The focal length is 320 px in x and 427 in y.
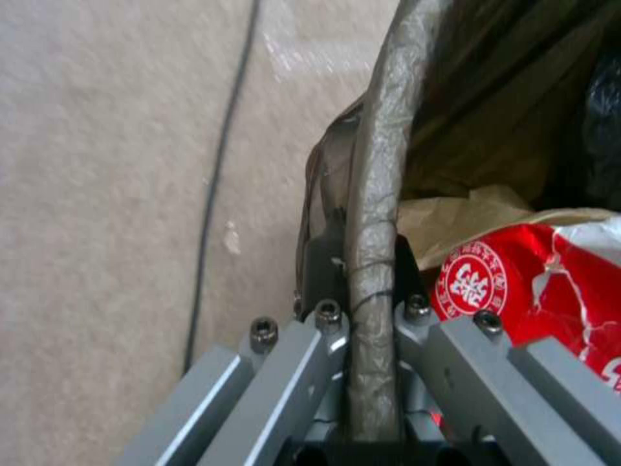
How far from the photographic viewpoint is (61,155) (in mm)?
383

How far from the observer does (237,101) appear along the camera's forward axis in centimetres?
42.2

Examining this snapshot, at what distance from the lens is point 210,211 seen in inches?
15.26

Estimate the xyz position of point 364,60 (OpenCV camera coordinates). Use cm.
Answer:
(8.0, -19.1, 46.2)

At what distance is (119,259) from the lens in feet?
1.19

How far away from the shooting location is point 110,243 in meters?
0.37

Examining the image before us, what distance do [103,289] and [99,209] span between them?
0.07 meters

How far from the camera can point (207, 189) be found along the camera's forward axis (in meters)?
0.39

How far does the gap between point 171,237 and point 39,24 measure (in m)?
0.29

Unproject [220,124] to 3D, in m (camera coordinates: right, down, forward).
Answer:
(-0.116, -0.107, 0.412)

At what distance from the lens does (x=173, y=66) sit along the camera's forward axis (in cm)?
42.3

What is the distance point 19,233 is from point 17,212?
0.02 meters

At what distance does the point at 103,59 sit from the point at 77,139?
0.09 m

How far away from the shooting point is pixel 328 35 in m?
0.46
